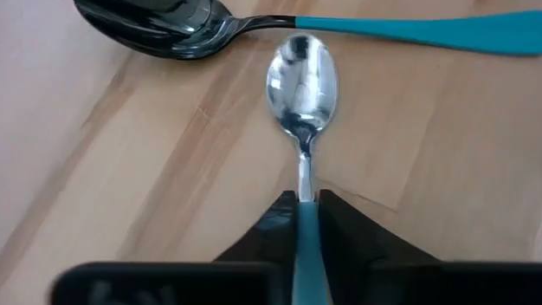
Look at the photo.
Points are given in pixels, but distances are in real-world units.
The distance from the spot at pixel (330, 191) to the spot at pixel (93, 9) is 0.114 meters.
The spot at pixel (233, 76) appears at a camera distance of 0.111 meters.
The camera sees the spot at pixel (347, 82) at a depth of 0.105 meters.
